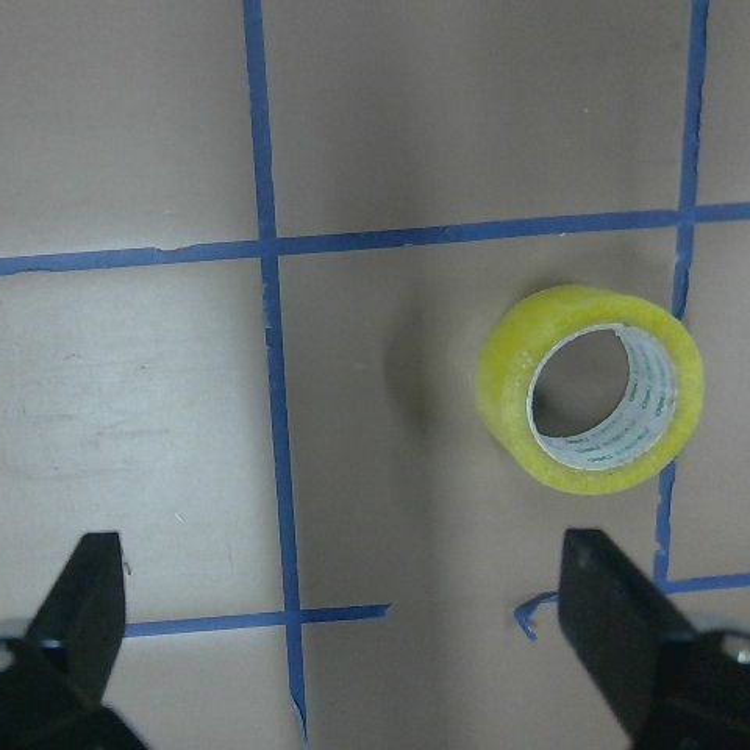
Q: The tape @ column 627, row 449: how far in front of the fingers, along the direction the hand points, in cm?
A: 24.4 centimetres
Q: does the gripper need to shift right to line up with the tape
True or false?
A: true
